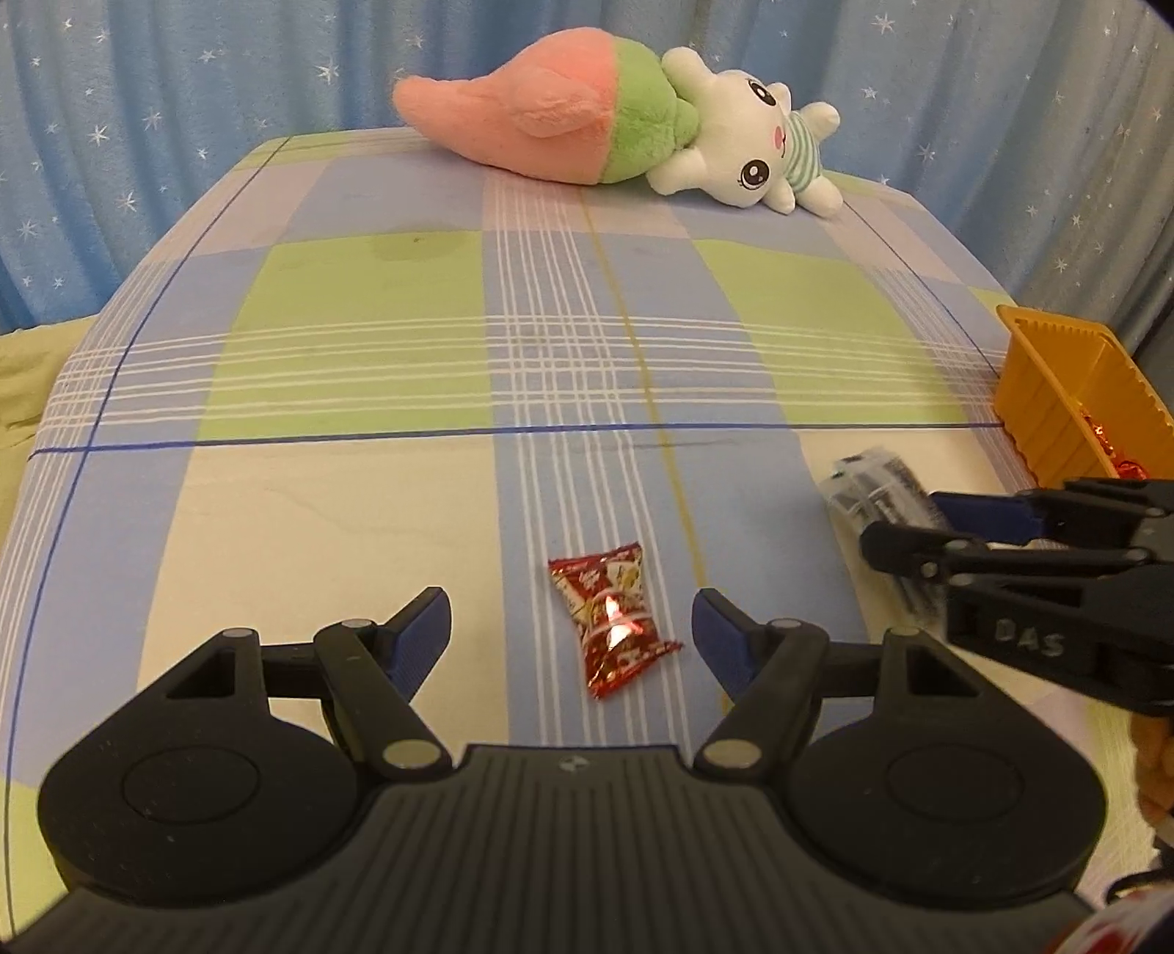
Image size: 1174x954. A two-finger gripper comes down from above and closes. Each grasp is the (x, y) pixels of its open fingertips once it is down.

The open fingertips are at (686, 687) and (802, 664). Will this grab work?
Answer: No

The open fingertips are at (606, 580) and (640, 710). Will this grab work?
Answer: No

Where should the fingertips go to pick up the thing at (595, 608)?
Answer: [[544, 636], [671, 603]]

